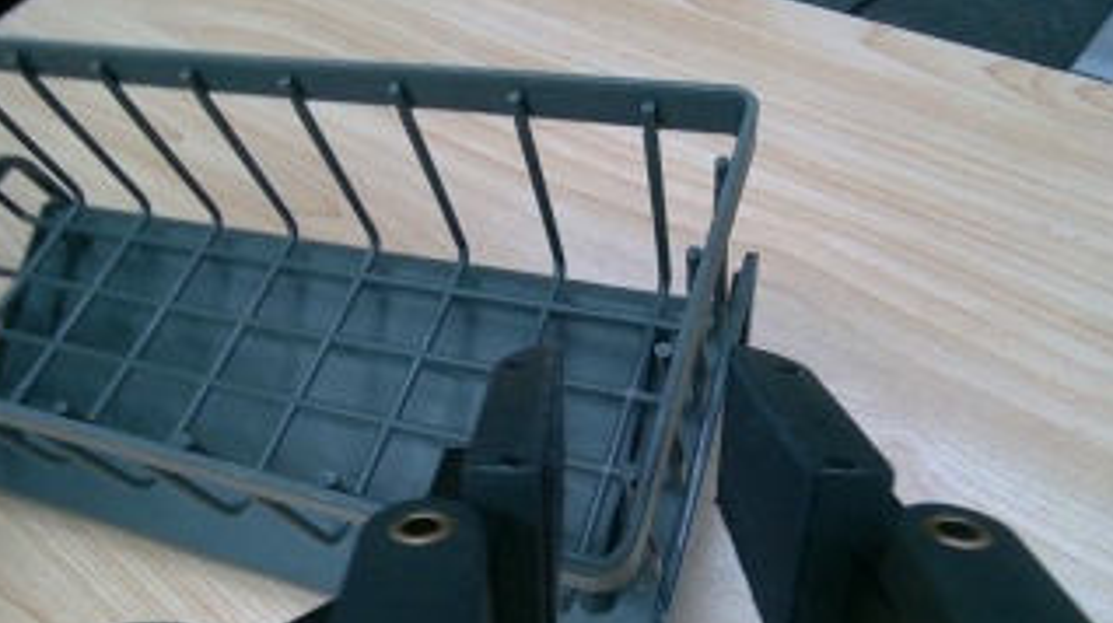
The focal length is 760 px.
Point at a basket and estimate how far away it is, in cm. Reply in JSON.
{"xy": [211, 260], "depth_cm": 24.0}
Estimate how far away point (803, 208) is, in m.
0.249
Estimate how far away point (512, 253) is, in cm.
25.9
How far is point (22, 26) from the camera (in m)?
0.385
